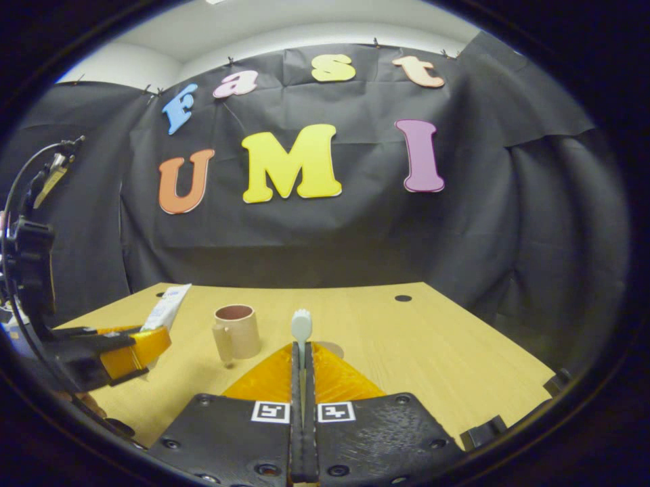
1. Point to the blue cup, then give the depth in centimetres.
can't see any blue cup
2. What is the distance between the camera and the spot at (129, 262)?
74.7 centimetres
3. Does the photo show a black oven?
nope
4. The cup near (236, 340) or the spot at (426, 269): which one is nearer the camera?
the cup near (236, 340)
